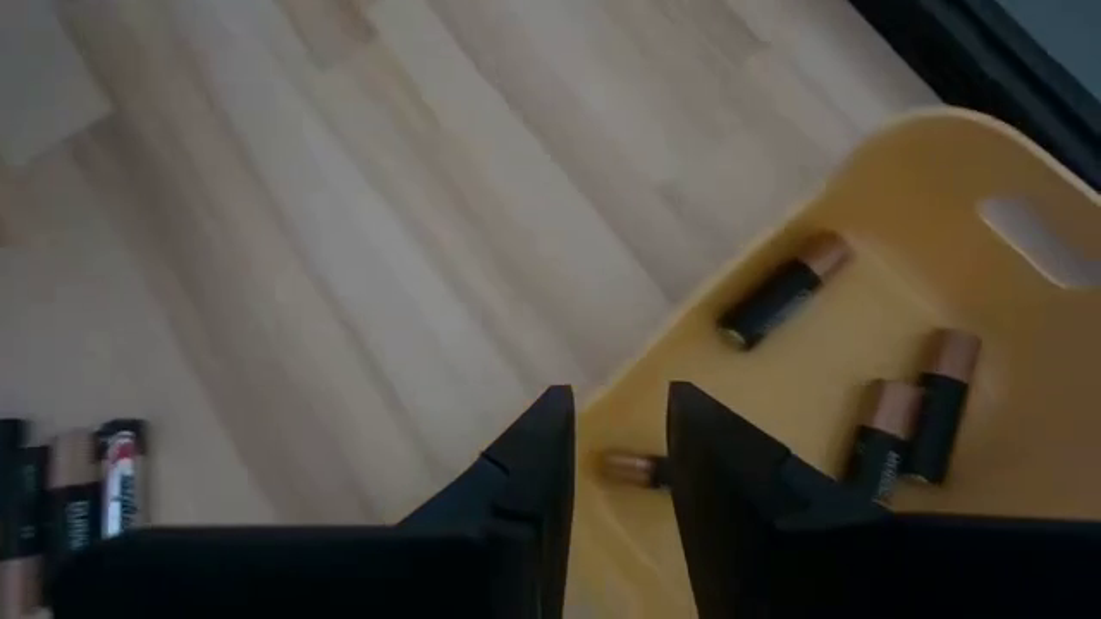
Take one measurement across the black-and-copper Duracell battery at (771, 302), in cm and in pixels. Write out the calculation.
Physical span ≈ 4.8 cm
Edges: (729, 339), (842, 240)
Span in the image = sqrt((842 - 729)^2 + (339 - 240)^2) = 150 px
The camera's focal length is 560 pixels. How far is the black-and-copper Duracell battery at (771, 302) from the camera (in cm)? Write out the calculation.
Distance = focal length * physical span / span in the image = 560 * 4.8 / 150 = 17.9 cm
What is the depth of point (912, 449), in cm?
16.6
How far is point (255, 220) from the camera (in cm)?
19.7
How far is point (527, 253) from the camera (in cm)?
19.5
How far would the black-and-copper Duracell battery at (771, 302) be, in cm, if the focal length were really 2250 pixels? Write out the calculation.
Distance = focal length * physical span / span in the image = 2250 * 4.8 / 150 = 72.0 cm
